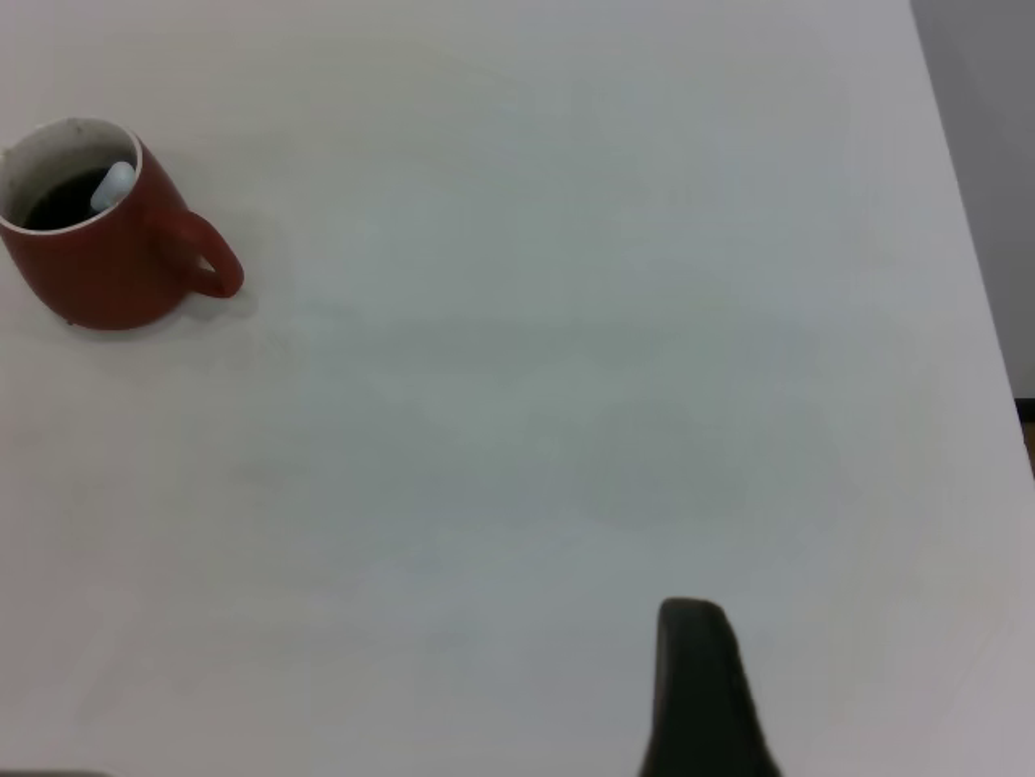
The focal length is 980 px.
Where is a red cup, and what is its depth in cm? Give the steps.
Location: (114, 271)
Edges: (36, 294), (170, 180)
Span in the image = √((170 − 36)² + (294 − 180)²) = 176 px
Actual span ≈ 9.4 cm
Distance = focal length × actual span / span in the image = 980 × 9.4 / 176 = 52.3 cm
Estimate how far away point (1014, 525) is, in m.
0.498
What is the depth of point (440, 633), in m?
0.469
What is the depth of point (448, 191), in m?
0.596
